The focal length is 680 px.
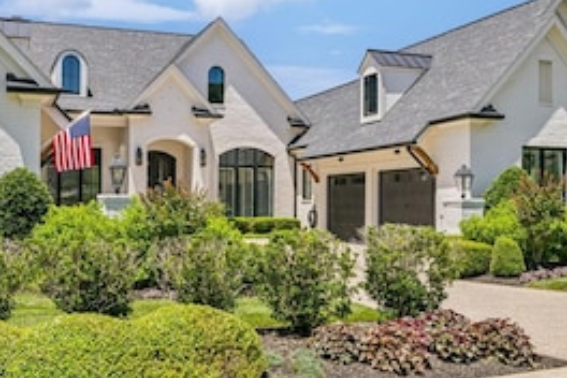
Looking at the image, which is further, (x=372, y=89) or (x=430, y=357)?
(x=372, y=89)

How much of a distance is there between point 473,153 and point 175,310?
16161 millimetres

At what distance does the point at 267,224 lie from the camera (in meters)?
24.9

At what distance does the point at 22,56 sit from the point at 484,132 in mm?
13177

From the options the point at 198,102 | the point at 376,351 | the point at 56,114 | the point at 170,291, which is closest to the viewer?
the point at 376,351

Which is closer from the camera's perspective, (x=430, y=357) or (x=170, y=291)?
(x=430, y=357)

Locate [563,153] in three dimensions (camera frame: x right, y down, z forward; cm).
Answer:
(837, -106, 2262)

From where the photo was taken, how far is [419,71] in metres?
25.3

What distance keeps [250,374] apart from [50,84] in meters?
12.5

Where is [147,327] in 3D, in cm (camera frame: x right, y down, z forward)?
(-117, 118, 565)

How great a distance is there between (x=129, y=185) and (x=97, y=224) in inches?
431

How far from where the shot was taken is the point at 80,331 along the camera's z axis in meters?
5.25

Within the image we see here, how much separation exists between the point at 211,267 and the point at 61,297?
6.05ft

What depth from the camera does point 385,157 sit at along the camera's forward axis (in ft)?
78.6

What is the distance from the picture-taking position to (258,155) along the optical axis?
26290 mm

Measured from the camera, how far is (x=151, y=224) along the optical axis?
11.2 metres

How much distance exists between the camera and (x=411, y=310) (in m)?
8.56

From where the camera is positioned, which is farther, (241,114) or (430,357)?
(241,114)

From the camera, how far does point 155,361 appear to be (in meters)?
5.44

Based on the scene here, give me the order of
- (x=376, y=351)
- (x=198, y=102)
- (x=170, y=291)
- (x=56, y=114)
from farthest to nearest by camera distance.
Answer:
(x=198, y=102) > (x=56, y=114) > (x=170, y=291) > (x=376, y=351)

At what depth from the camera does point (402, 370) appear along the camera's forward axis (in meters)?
6.71

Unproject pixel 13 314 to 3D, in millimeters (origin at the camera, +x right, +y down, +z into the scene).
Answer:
(-3549, 1660, 8496)

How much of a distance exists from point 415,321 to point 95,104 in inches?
693
